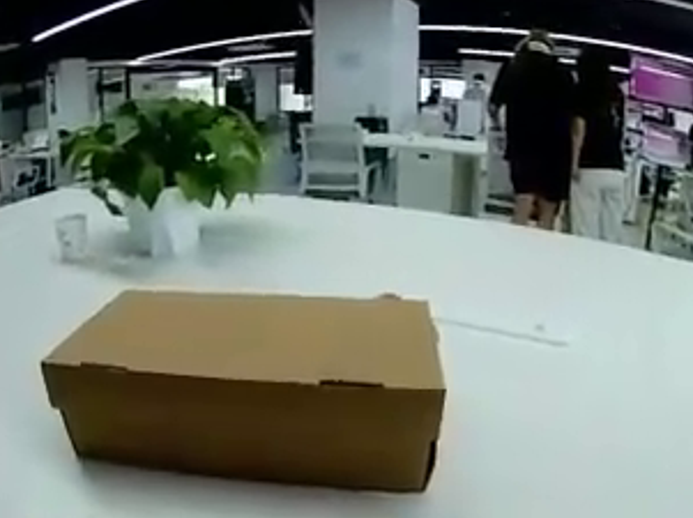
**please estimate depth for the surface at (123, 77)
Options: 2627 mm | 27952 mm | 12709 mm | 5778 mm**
5778 mm

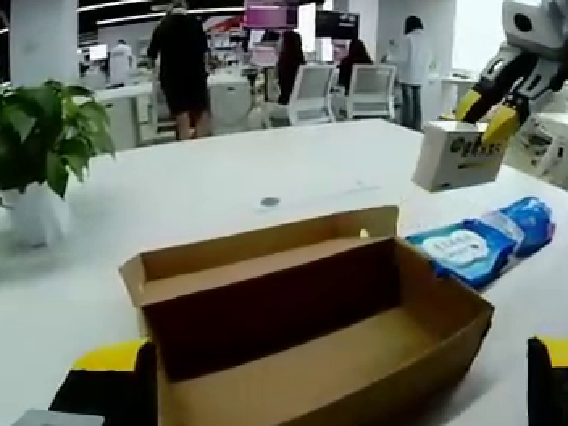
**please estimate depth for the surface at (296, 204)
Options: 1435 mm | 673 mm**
673 mm

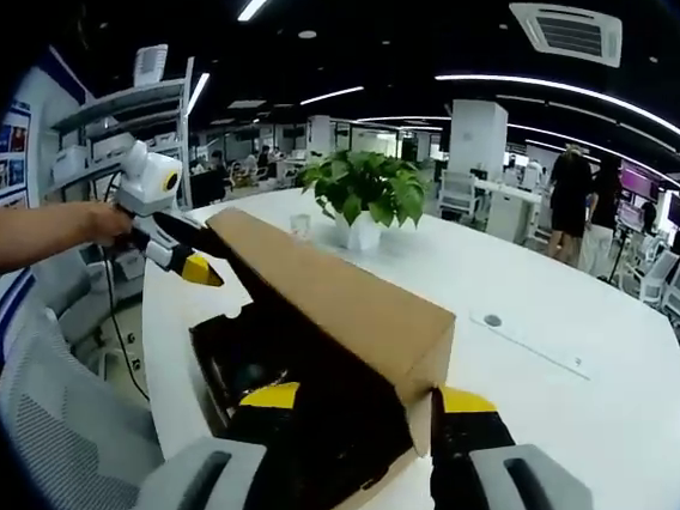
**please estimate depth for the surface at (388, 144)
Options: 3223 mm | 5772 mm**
5772 mm

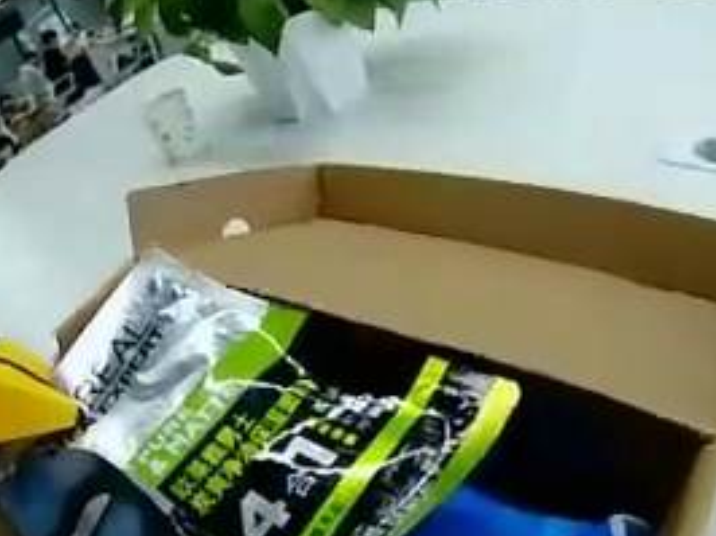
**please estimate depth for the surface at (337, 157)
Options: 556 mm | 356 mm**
556 mm

